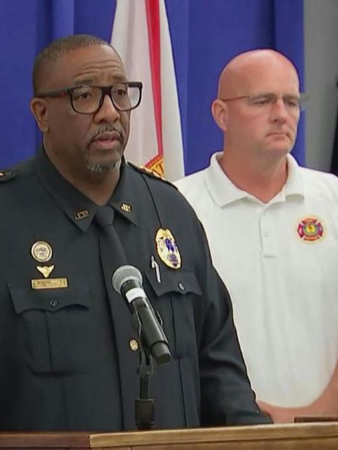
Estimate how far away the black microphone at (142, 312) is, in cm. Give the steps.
Edge pixels: (121, 265), (160, 364)
True span across the view ≈ 19.3 cm
Apparent span = sqrt((160 - 121)^2 + (364 - 265)^2) = 106 px
Focal length ≈ 2540 px
Distance from the camera = focal length * true span / apparent span = 2540 * 19.3 / 106 = 462.5 cm
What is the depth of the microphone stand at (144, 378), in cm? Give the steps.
Edge pixels: (137, 315), (137, 429)
True span across the view ≈ 20.9 cm
Apparent span = 429 - 315 = 114 px
Distance from the camera = focal length * true span / apparent span = 2540 * 20.9 / 114 = 465.7 cm
